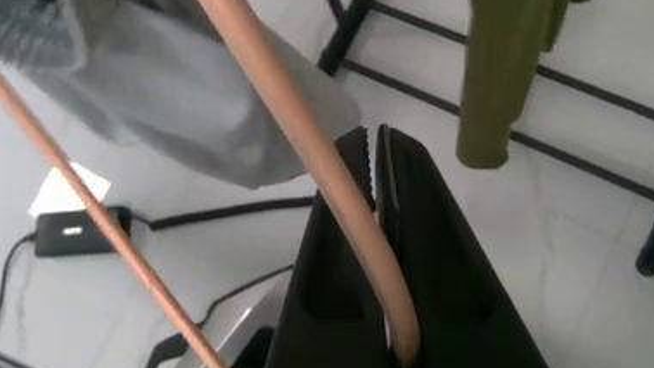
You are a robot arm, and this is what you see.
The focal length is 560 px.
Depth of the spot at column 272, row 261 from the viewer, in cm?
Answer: The depth is 117.0 centimeters.
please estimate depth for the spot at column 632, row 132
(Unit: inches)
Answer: 41.4 inches.
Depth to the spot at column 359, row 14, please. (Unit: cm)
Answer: Somewhere near 118.8 centimeters.
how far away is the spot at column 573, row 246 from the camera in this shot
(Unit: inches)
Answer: 41.0 inches or so.
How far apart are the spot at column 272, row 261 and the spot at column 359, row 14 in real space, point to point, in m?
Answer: ~0.557 meters
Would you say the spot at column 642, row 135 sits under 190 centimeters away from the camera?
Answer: yes
